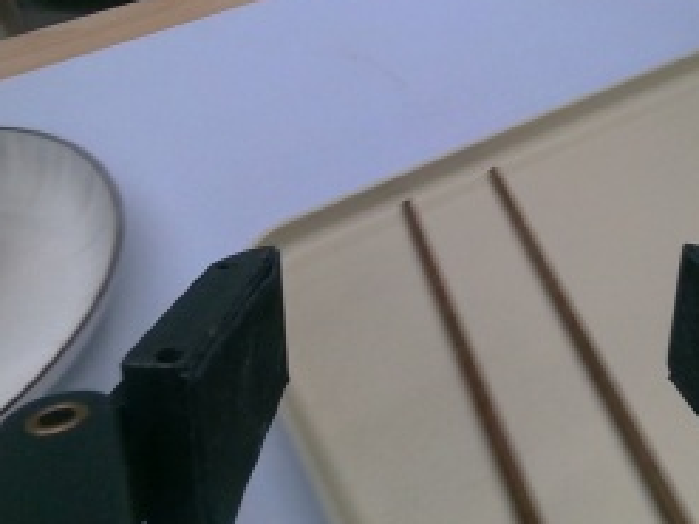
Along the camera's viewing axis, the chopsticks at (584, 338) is 222 millimetres out.
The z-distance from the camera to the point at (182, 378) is 70 millimetres.
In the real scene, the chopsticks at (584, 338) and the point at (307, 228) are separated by 121 millimetres, point to point.
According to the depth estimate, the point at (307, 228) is 264 millimetres from the camera.
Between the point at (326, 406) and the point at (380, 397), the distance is 19 millimetres.
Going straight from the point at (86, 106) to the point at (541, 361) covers 283 millimetres.
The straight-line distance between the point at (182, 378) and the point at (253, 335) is 18 millimetres.
